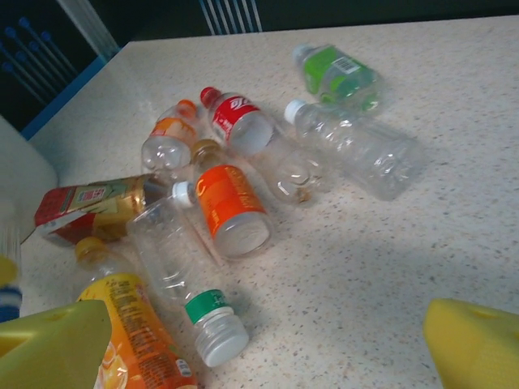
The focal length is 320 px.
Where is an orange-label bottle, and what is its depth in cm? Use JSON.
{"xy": [225, 194], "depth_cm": 30.2}
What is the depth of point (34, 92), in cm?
67.7
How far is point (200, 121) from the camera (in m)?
0.484
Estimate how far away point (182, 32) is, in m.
0.686
